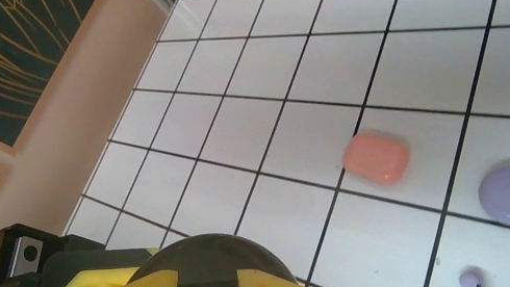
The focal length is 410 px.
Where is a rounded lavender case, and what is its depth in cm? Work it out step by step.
Location: (507, 187)
Edge pixels: (506, 166), (506, 224)
Apparent size = 224 - 166 = 58 px
Physical size ~ 4.7 cm
Distance = focal length * physical size / apparent size = 410 * 4.7 / 58 = 33.2 cm
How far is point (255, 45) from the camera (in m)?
0.59
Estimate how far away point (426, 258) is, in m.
0.35
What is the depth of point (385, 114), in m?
0.43
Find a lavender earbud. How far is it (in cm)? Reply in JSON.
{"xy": [469, 279], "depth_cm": 32.5}
